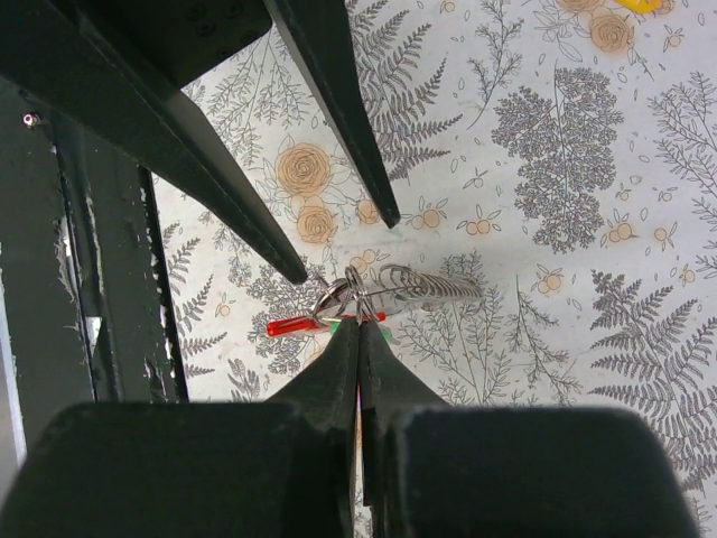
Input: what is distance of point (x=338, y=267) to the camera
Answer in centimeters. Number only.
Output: 31.0
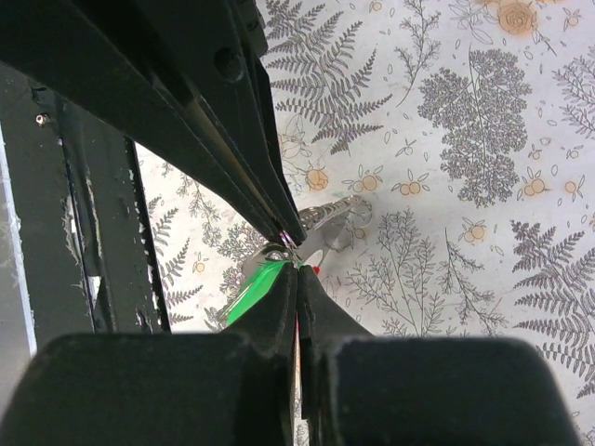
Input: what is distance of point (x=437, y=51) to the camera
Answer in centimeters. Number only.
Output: 30.2
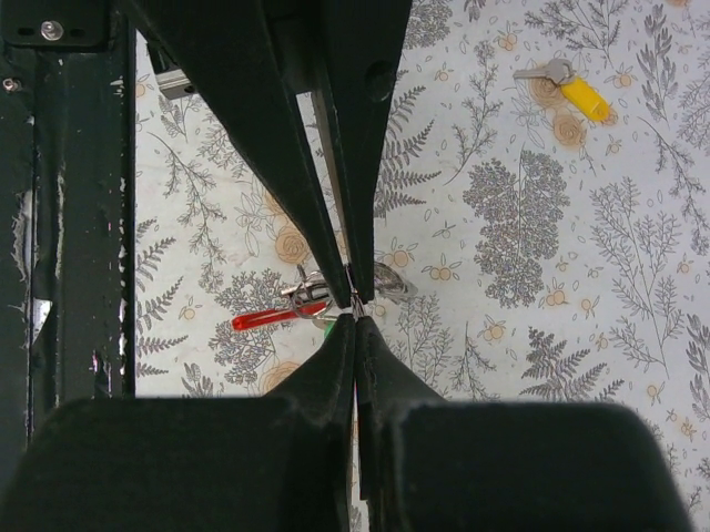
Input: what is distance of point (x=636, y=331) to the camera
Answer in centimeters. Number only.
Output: 34.9
